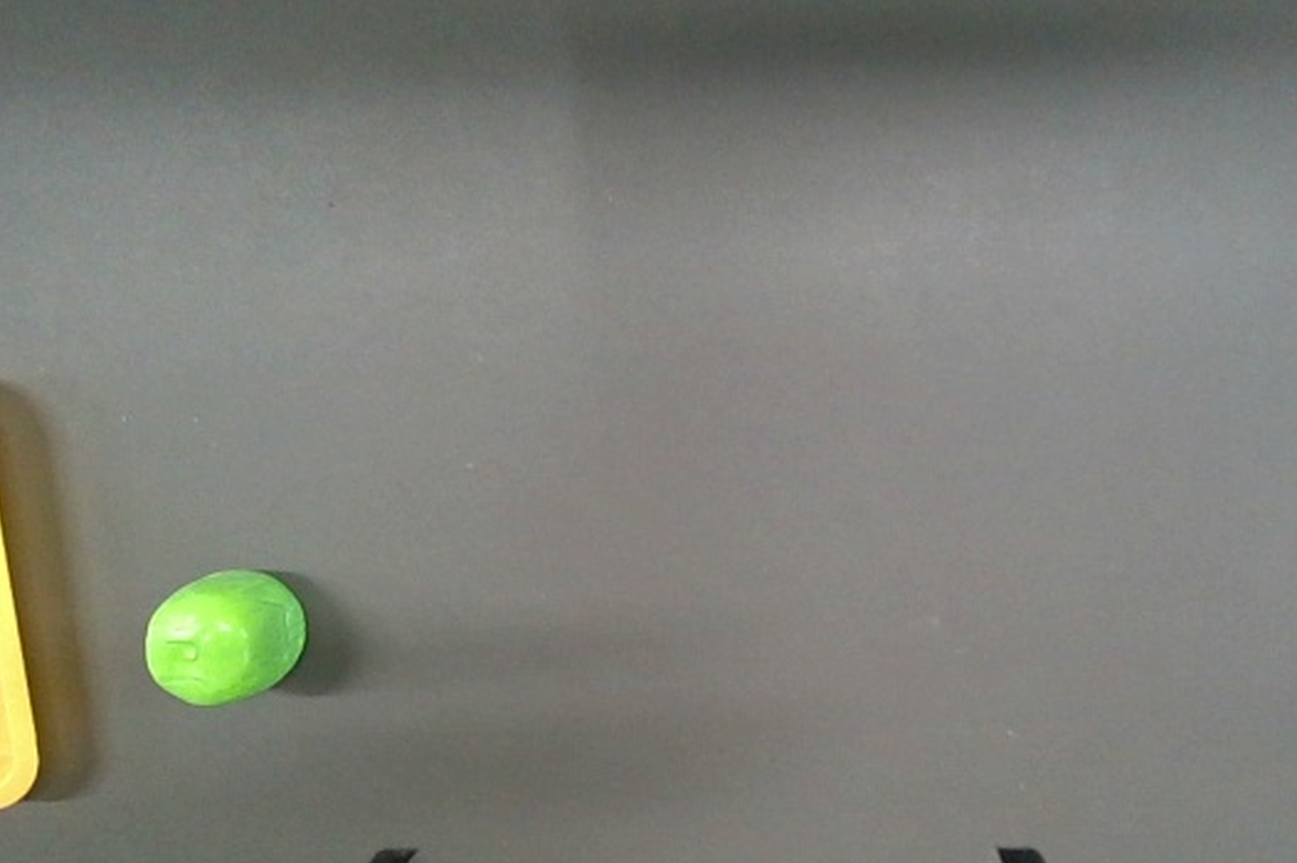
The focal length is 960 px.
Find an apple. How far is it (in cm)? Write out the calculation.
Location: (225, 639)
Edge pixels: (205, 575), (246, 699)
Apparent size = √((246 − 205)² + (699 − 575)²) = 131 px
True size ≈ 7.6 cm
Distance = focal length × true size / apparent size = 960 × 7.6 / 131 = 55.7 cm
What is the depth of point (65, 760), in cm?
60.5
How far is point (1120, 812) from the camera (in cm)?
59.8
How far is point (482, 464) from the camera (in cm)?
56.2
